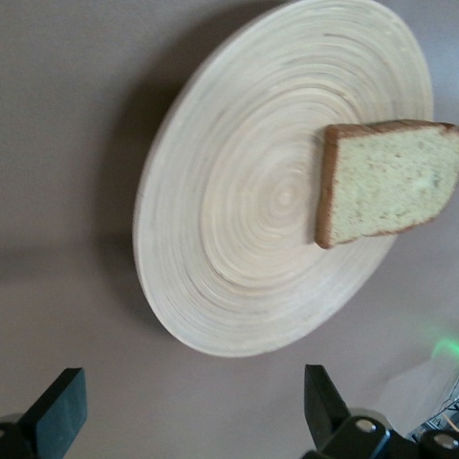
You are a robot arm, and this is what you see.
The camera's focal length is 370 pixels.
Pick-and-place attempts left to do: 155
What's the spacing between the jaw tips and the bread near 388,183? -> Roughly 10.3 inches.
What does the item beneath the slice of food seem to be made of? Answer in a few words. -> Wood or bamboo
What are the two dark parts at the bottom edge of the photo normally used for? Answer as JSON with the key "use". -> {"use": "gripping and holding objects"}
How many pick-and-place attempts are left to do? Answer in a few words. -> 155 attempts
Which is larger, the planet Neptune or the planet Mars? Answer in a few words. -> Neptune is larger
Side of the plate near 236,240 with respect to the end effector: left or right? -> Right.
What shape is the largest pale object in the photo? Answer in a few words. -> Round, like a disc
